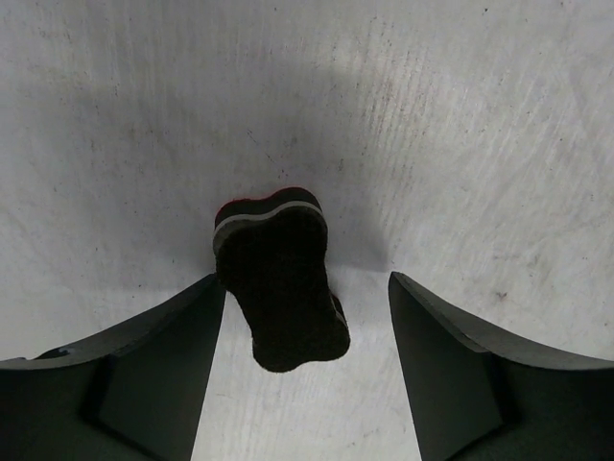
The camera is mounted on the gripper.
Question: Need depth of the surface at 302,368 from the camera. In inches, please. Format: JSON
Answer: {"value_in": 7.0}

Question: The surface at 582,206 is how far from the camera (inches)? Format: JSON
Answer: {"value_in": 6.0}

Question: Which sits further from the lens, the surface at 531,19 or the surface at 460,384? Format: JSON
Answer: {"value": "surface at 531,19"}

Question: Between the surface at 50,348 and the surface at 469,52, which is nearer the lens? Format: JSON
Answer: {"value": "surface at 469,52"}

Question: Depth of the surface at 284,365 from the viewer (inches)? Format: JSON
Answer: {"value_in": 5.8}

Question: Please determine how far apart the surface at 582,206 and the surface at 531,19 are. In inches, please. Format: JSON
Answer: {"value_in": 3.1}

